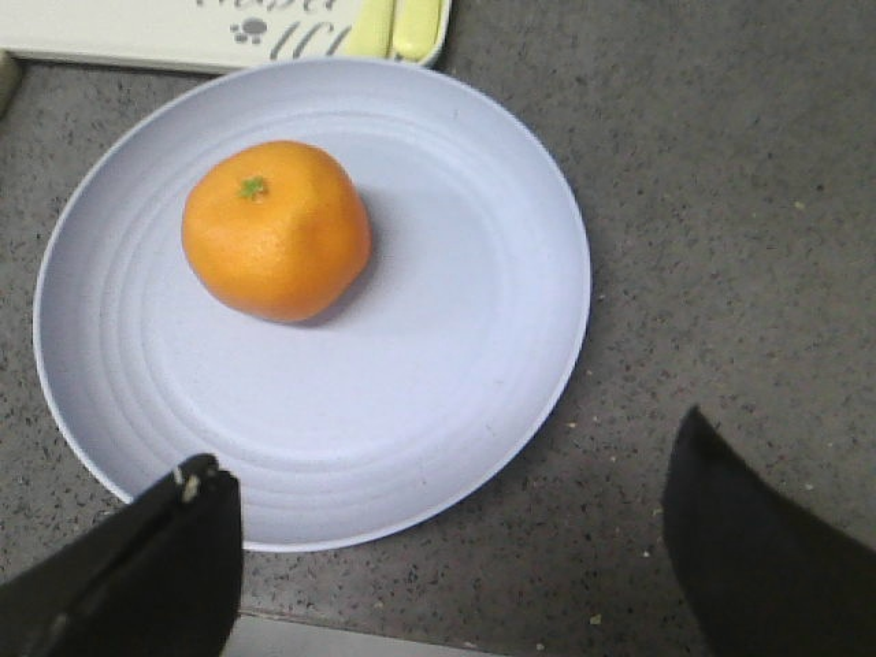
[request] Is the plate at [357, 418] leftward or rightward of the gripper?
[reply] Left.
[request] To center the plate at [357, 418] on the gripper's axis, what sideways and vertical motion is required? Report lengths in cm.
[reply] Left by 3.5 cm, then down by 6.8 cm.
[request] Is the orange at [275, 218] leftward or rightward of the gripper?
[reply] Left.
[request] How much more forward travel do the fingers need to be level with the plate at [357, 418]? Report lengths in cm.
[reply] 14.7 cm.
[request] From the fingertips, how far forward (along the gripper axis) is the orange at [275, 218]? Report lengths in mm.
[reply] 148 mm.
